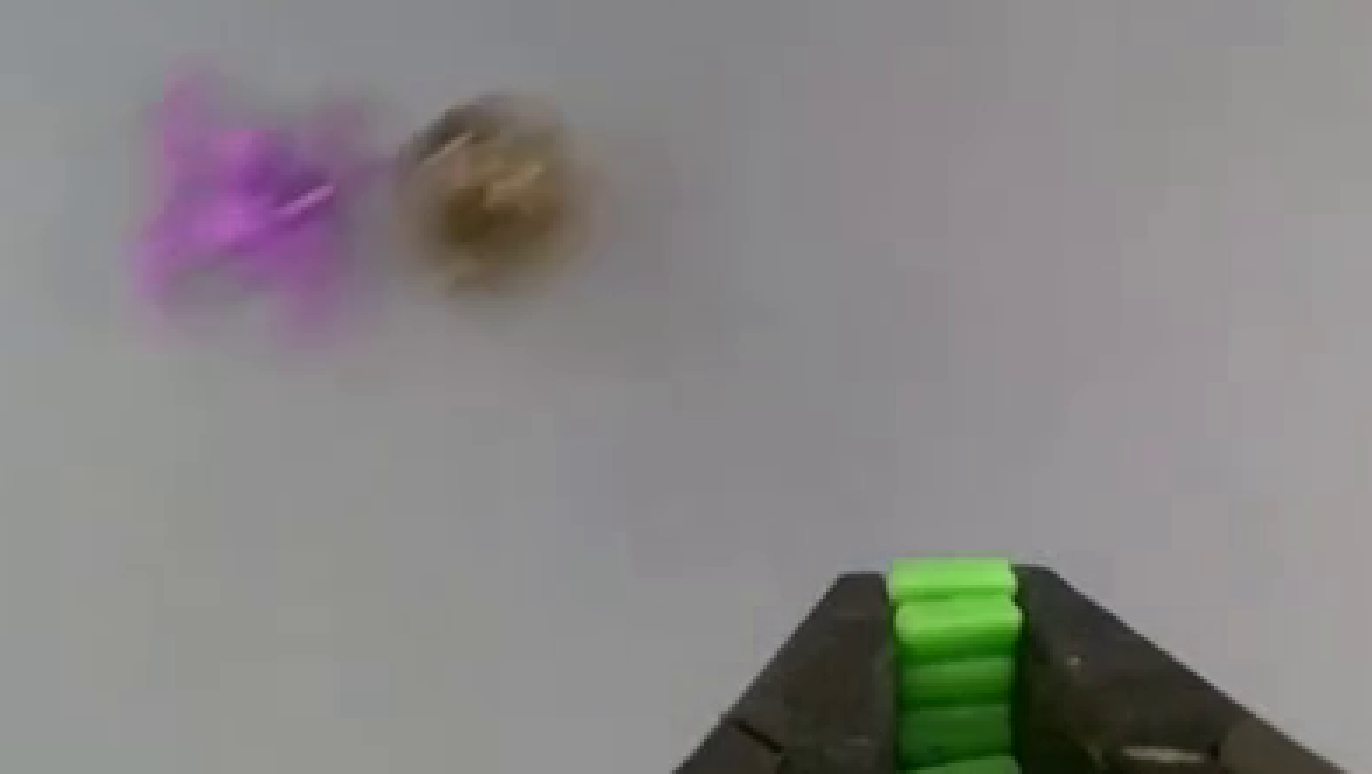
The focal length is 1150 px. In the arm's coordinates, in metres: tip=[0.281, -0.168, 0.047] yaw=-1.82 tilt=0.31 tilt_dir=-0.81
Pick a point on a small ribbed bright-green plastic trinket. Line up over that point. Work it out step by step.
Small ribbed bright-green plastic trinket: pixel (946, 726)
Where the gripper would land: (939, 646)
Gap right in the picture ≈ -0.002 m
Gap up in the picture ≈ -0.003 m
Picture right, in the arm's axes = (cos(yaw), sin(yaw)) = (cos(-1.82), sin(-1.82)) = (-0.247, -0.969)
Picture up, in the arm's axes = (-sin(yaw), cos(yaw)) = (0.969, -0.247)
Move = gap right × picture right + gap up × picture up = -0.002 × (-0.247, -0.969) + (-0.003) × (0.969, -0.247) = (-0.002, 0.003) m
Goal = tip + move = (0.281, -0.168) + (-0.002, 0.003) = (0.279, -0.165) m
Length of the move = √((-0.002)² + 0.003²) = 0.004 m
Lined up before moving (within 0.02 m)? 0.004 < 0.02, so yes
